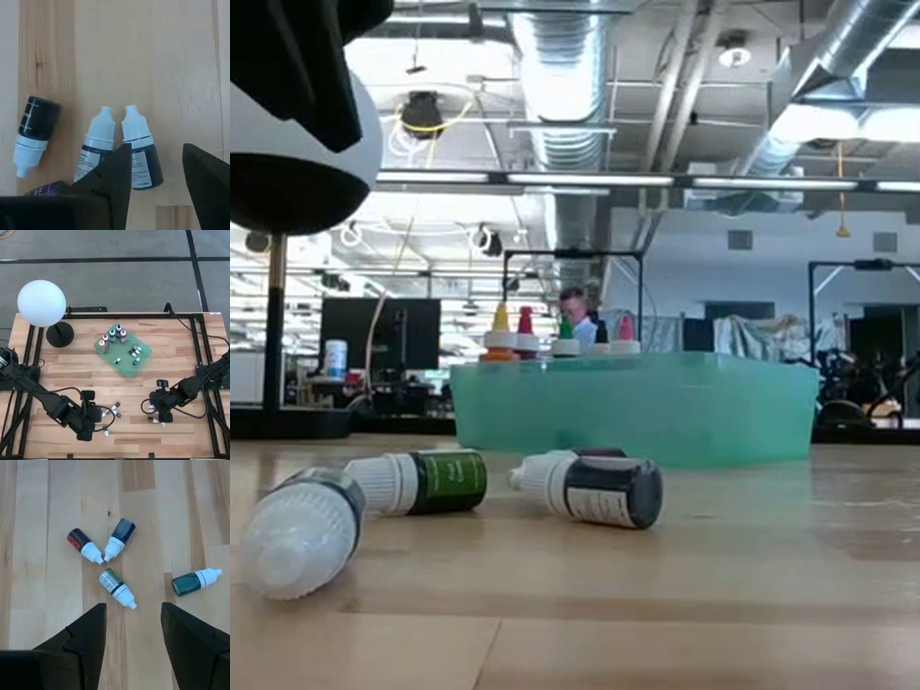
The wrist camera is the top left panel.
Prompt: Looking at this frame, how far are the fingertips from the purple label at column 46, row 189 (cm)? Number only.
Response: 7.4

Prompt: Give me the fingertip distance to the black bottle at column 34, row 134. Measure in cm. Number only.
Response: 7.1

